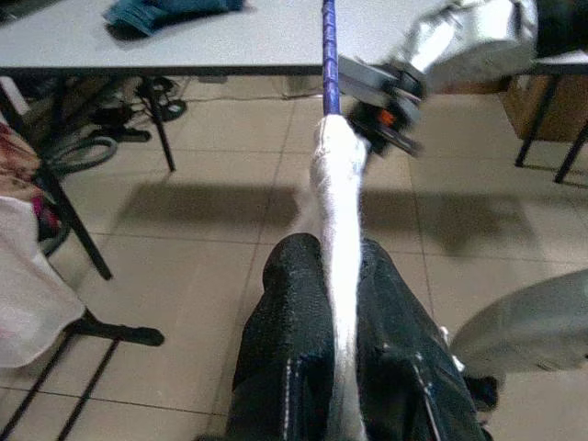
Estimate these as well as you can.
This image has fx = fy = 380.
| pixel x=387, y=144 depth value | 32.7 centimetres |
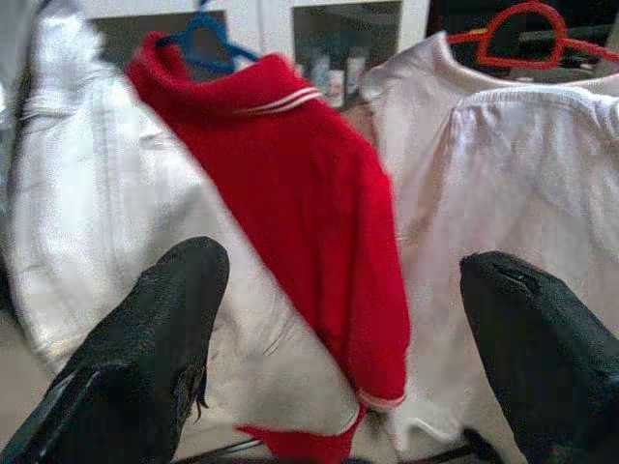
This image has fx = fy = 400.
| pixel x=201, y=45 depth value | 34.8 centimetres |
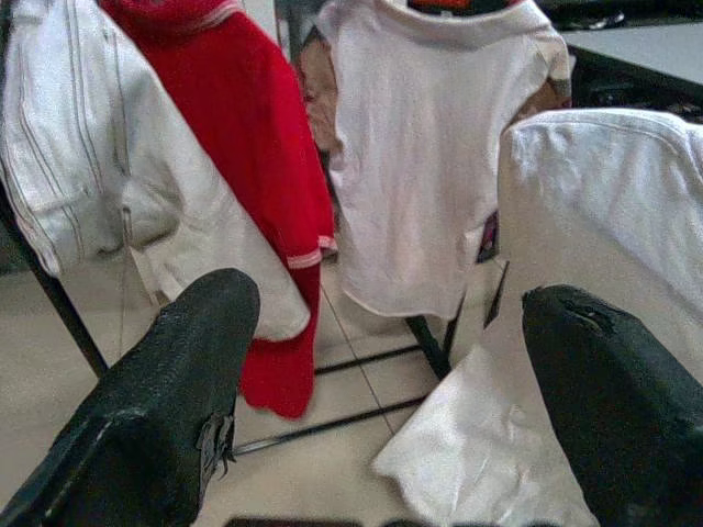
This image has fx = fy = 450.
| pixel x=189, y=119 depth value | 44.9 centimetres |
